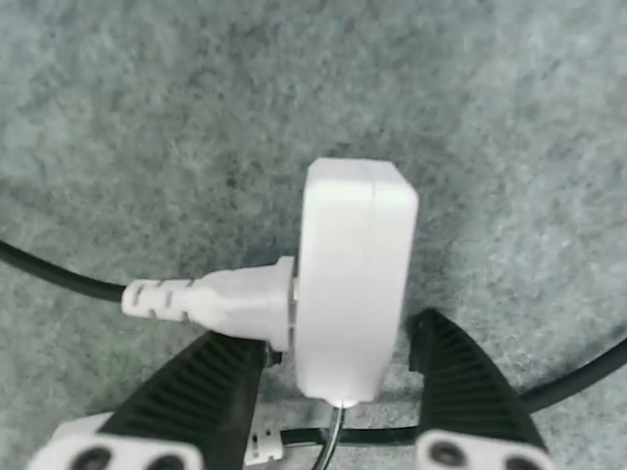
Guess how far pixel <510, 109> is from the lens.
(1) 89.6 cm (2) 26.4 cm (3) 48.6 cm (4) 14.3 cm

4

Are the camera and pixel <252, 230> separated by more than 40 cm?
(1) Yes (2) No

2

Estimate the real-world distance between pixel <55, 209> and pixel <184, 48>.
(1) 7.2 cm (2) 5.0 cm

1

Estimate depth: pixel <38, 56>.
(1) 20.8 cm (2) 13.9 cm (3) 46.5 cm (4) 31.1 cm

2

